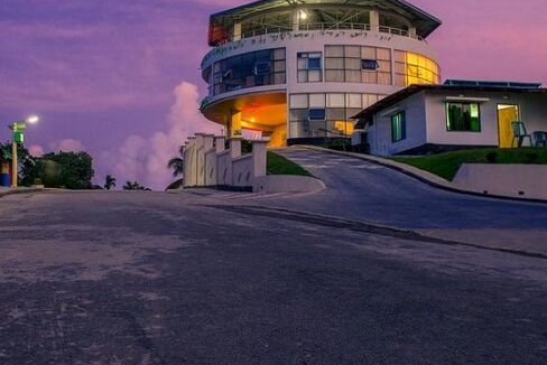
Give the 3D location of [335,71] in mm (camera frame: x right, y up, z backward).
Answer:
(4741, 8600, -44713)

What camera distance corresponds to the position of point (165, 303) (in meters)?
3.79

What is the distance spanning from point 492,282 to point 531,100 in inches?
1161

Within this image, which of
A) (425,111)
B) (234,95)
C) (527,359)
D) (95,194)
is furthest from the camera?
(234,95)

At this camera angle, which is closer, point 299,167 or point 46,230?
point 46,230

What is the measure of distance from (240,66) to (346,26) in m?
9.35

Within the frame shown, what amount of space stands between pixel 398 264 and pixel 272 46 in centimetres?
4098

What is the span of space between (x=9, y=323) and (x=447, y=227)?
8052 mm

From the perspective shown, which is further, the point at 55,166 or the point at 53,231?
the point at 55,166

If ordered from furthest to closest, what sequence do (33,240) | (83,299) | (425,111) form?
(425,111) > (33,240) > (83,299)

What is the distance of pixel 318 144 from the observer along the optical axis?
43.7 metres

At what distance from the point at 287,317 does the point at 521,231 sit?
7048 millimetres

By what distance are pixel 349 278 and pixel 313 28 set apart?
44.4 m

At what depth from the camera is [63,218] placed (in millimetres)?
8979

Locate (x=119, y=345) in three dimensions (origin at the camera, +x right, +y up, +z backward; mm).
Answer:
(-776, -815, -2948)

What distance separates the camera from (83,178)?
6015 centimetres

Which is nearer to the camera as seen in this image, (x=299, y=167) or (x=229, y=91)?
(x=299, y=167)

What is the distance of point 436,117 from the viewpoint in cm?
2995

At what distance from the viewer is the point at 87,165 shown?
201 feet

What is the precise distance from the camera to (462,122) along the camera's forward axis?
30369 millimetres

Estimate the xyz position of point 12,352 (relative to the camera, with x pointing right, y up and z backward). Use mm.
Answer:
(-1253, -813, -2789)

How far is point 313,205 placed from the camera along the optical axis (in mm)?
13852

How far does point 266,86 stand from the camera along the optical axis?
45188 millimetres
